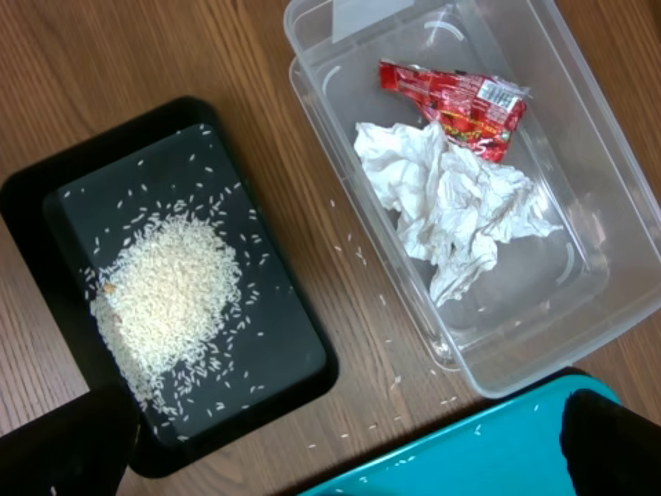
Is the horizontal gap from the teal tray near (492,455) to the left edge bigger than half the image width? Return JSON.
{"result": "yes"}

With x increasing rightward, is the step dx from the image centre to the teal tray near (492,455) positive? Return JSON.
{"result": "yes"}

